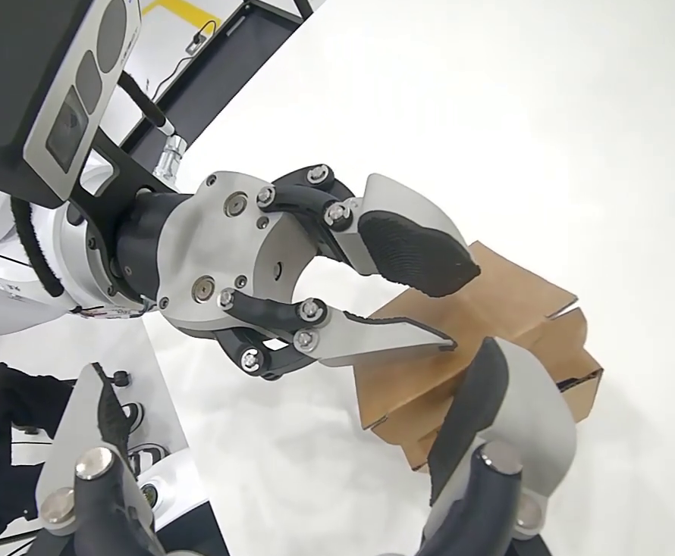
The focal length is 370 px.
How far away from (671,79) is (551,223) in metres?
0.142

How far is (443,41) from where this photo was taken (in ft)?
1.270

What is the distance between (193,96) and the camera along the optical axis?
925mm

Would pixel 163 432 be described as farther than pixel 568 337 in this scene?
Yes

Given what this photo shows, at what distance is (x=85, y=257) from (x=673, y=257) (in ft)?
1.093

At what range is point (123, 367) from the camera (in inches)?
45.63

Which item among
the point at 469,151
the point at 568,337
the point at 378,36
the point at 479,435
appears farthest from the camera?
the point at 378,36

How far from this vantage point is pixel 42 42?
74mm

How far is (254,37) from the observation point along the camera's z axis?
0.912 meters

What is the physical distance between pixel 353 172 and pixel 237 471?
0.290 meters

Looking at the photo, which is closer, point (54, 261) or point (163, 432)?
point (54, 261)

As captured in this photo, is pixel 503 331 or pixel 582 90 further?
pixel 582 90

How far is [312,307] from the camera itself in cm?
13.7

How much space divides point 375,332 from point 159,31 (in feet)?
8.401

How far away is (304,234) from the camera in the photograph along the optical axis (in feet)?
0.547

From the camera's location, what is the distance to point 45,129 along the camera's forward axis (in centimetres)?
8.0

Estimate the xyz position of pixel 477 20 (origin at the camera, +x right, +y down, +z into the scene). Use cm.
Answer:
(13.2, -24.6, 38.0)

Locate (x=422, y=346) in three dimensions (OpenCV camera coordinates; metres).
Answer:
(0.030, 0.027, 0.137)

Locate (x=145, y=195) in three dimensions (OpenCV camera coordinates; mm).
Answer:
(-97, -40, 178)

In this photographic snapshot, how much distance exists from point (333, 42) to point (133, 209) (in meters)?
0.383

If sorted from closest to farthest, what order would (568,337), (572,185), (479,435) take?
(479,435) < (568,337) < (572,185)

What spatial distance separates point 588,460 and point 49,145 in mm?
280

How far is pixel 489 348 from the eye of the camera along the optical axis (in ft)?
0.332
